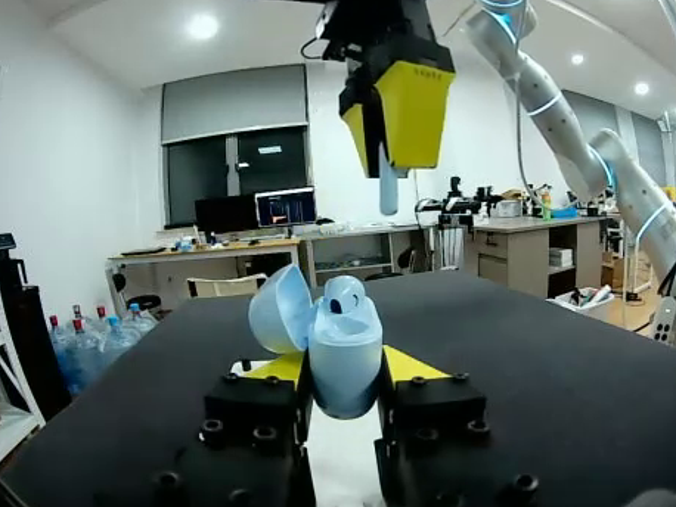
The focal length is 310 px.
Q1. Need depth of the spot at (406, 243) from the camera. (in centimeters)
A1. 275.5 centimeters

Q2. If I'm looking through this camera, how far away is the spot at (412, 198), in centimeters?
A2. 292.4 centimeters

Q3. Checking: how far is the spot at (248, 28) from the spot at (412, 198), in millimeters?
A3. 2167 millimeters

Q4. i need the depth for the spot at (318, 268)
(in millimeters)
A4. 2683 millimeters

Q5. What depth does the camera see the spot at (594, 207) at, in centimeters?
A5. 168.4 centimeters

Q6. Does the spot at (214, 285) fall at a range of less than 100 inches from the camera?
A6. yes

